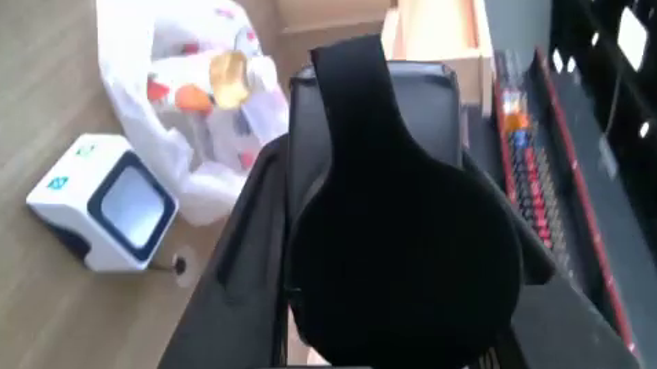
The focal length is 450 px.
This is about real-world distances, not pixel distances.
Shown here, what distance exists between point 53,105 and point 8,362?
0.232m

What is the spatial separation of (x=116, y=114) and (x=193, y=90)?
97 millimetres

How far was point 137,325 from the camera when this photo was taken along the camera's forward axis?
53.2 cm

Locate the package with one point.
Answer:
[433,102]

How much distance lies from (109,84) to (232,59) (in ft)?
0.416

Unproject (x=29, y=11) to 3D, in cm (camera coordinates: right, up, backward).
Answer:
(-27.1, 15.7, -39.8)

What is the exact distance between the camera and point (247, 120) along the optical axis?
62.8 cm

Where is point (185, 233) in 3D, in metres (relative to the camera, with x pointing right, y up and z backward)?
(-0.202, -0.068, -0.635)

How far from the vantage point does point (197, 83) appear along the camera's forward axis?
1.554 ft

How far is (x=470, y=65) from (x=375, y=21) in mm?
217

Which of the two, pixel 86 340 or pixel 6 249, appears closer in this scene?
pixel 6 249

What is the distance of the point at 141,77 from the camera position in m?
0.442

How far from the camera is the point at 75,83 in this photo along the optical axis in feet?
1.467

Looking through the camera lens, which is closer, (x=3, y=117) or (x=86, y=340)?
(x=3, y=117)

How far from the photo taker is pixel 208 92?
0.475m

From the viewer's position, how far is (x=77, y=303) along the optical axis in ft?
1.479

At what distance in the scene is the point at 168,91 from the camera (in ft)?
1.591
